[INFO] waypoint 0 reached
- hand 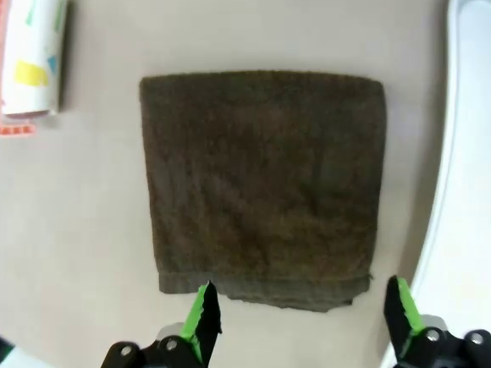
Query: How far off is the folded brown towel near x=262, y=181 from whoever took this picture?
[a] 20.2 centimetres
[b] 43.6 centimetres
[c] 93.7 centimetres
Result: [a]
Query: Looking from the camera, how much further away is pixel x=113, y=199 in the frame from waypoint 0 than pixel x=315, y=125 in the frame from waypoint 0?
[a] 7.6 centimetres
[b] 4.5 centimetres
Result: [b]
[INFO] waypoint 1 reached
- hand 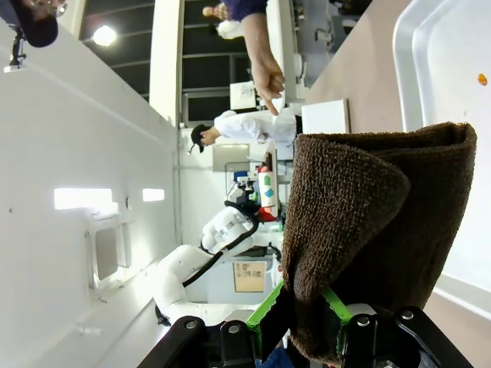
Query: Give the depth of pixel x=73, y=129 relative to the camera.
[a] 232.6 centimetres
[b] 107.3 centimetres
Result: [a]
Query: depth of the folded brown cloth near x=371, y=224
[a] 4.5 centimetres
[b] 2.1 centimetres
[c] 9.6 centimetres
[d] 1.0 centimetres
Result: [c]
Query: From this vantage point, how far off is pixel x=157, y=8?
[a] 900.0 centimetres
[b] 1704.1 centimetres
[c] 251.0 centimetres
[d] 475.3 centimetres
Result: [d]
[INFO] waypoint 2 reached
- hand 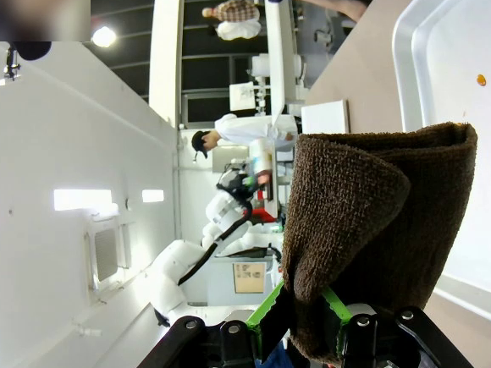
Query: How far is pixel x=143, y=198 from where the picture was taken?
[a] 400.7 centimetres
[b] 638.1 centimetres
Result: [a]
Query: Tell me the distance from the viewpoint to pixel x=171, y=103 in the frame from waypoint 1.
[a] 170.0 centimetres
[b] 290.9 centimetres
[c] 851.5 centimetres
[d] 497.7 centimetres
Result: [d]
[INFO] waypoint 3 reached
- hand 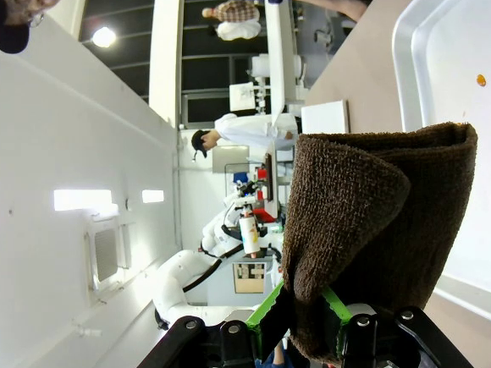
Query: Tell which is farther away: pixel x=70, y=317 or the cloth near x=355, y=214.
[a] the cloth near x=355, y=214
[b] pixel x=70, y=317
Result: [b]
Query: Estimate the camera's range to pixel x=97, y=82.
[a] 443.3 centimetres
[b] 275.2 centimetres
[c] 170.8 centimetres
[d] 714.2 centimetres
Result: [b]
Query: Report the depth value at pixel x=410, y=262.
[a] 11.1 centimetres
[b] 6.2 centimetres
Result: [a]
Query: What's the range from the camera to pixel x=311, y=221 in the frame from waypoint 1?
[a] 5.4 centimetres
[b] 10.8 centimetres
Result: [b]
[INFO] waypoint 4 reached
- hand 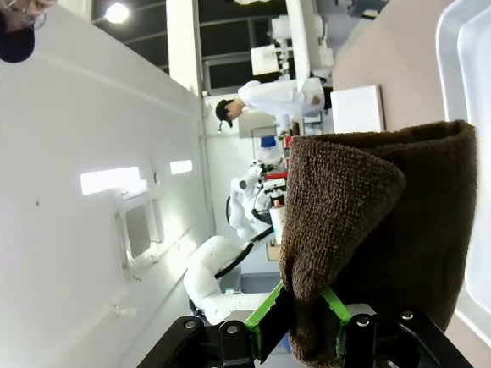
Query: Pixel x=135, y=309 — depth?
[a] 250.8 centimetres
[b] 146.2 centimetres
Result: [a]
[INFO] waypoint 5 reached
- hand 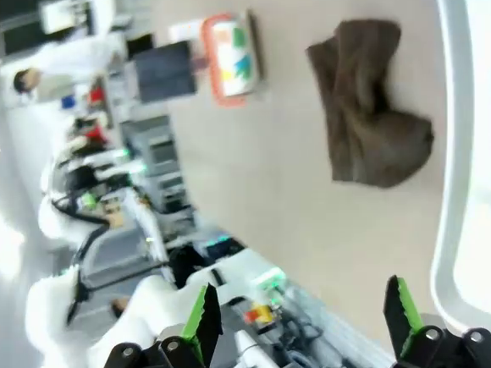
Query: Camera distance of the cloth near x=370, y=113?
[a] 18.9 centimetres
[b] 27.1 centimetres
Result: [b]
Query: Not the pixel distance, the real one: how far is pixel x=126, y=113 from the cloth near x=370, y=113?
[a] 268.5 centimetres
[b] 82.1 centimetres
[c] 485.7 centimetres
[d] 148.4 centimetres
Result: [a]
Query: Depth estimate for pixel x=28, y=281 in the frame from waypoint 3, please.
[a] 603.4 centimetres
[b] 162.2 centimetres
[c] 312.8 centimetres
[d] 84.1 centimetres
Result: [b]
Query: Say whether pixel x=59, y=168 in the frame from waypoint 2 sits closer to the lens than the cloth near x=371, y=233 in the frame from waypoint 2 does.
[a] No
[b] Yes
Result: [a]
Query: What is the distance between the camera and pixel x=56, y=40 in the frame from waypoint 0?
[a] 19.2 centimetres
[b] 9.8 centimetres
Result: [a]
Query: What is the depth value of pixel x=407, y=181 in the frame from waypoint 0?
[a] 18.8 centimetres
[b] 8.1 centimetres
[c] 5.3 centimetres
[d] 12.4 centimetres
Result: [a]
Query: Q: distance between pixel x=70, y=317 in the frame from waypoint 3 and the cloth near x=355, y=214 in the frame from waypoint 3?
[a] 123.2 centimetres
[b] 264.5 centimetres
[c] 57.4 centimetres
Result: [b]
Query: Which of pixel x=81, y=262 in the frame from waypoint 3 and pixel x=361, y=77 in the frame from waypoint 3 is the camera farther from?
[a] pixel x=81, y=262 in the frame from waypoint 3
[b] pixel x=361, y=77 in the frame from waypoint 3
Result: [a]
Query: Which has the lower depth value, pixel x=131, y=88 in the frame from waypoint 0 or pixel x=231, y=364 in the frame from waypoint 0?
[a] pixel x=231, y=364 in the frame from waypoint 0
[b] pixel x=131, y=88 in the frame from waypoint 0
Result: [b]
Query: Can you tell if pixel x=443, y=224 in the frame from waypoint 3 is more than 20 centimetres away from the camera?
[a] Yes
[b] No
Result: [b]
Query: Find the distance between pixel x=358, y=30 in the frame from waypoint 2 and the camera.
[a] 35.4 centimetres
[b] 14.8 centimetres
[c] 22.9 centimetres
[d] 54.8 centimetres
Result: [d]
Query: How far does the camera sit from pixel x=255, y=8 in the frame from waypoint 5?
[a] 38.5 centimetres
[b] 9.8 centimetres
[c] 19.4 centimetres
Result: [a]
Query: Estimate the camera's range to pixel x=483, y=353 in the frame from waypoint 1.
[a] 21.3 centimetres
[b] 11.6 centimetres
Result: [a]
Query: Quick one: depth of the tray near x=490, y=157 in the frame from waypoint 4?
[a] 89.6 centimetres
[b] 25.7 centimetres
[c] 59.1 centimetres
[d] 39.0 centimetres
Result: [b]
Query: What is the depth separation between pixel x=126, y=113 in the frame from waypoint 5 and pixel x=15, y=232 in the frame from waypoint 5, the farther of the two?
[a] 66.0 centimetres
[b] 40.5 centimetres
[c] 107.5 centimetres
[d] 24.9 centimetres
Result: [a]
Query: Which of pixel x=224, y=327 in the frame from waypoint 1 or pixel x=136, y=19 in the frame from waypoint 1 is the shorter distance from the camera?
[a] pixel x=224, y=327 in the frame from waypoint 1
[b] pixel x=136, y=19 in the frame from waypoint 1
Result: [a]
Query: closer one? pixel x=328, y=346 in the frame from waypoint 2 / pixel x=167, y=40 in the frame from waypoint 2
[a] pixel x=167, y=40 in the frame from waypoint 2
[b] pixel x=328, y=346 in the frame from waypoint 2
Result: [b]
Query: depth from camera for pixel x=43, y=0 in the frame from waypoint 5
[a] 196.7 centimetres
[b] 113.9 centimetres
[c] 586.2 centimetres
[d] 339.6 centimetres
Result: [d]
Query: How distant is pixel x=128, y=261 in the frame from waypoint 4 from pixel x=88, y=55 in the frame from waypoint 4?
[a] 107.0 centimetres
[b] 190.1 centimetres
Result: [b]
